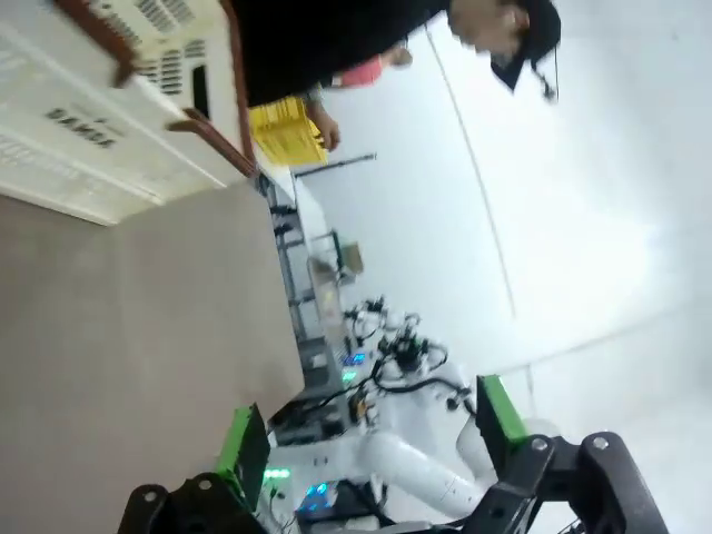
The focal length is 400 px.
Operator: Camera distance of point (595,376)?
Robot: 162.1 inches.
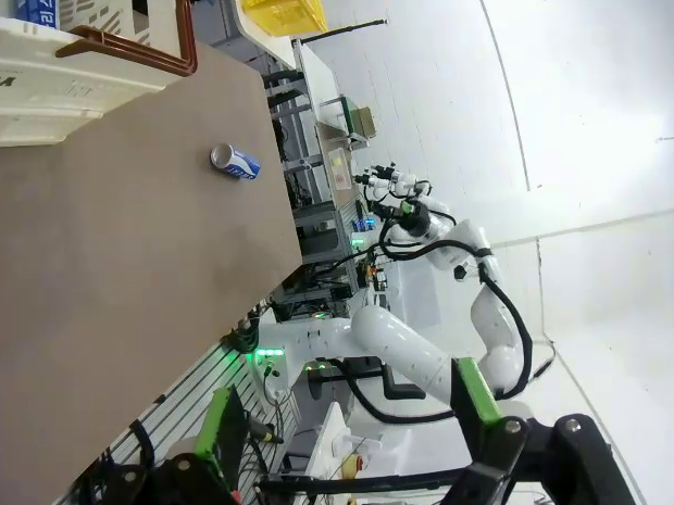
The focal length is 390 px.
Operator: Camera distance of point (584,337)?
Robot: 154.1 inches.
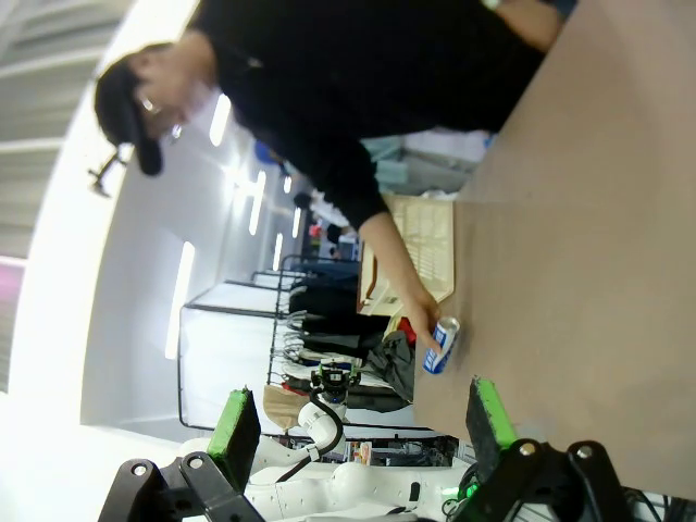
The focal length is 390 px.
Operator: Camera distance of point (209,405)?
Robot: 86.9 inches.
